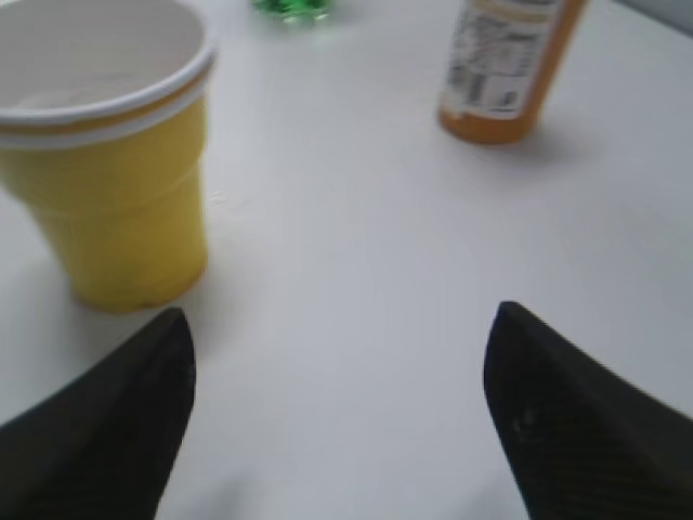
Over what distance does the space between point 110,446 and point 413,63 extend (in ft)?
0.878

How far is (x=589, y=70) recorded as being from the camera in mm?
298

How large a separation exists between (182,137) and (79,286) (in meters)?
0.068

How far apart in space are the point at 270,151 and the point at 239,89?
58mm

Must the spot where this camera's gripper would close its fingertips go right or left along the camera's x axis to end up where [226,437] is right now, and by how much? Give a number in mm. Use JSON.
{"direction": "left", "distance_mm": 34}

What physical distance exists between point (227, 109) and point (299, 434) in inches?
6.86

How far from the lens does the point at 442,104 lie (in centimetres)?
25.2

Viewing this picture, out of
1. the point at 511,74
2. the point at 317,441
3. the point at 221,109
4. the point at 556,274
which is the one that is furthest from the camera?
the point at 221,109

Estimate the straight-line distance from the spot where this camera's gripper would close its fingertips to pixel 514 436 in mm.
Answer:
40

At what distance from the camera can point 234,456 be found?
5.86 inches

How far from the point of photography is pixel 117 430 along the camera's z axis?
8.3cm

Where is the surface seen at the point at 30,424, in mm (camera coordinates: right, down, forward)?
(-45, 26, 75)

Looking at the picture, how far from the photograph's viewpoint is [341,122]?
0.261m

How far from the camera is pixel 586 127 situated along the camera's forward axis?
0.260 meters

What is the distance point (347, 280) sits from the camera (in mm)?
192

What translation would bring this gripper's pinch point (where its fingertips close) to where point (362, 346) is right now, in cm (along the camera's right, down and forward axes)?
(0.6, 0.9, 5.3)

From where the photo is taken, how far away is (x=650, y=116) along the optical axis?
0.268 meters

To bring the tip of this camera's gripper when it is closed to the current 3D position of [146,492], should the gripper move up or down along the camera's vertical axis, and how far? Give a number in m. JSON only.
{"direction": "down", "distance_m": 0.019}

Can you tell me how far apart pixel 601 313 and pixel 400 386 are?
77 millimetres

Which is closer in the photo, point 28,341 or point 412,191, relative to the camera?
point 28,341

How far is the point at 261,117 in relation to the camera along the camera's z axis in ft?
0.867

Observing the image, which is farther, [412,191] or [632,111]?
[632,111]

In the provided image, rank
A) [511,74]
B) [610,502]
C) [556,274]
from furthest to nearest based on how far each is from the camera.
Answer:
[511,74], [556,274], [610,502]

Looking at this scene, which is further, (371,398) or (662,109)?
(662,109)

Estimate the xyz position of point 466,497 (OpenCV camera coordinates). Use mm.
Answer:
(31, 69, 143)

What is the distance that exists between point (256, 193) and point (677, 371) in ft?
0.541

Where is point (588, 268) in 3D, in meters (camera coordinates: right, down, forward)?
(0.089, 0.010, 0.199)
